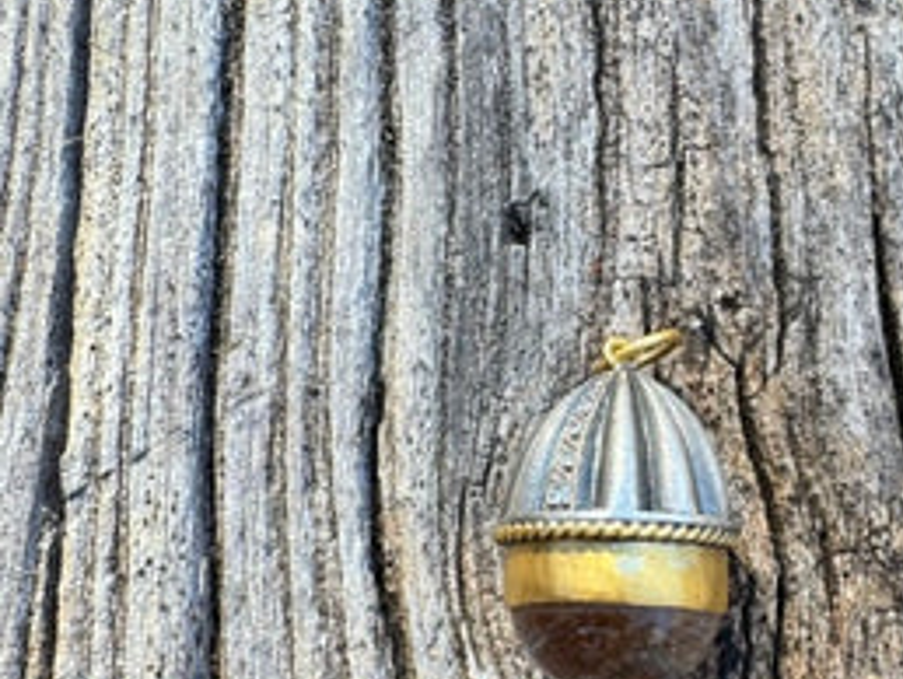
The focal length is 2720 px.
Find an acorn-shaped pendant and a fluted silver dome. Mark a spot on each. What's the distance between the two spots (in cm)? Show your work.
Acorn-shaped pendant: pixel (617, 533), depth: about 18.2 cm
Fluted silver dome: pixel (617, 467), depth: about 18.3 cm
Gap in the image plane: about 0.4 cm
Depth gap = 18.3 - 18.2 = 0.1 cm
Straight-line distance = sqrt(gap in the image plane^2 + depth gap^2) = sqrt(0.4^2 + 0.1^2) = 0.4 cm
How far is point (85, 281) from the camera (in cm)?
20.1
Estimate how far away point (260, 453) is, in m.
0.197
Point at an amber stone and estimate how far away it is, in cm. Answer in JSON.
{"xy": [617, 645], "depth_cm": 18.1}
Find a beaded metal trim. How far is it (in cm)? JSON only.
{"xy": [614, 530], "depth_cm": 18.2}
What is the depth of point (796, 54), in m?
0.201
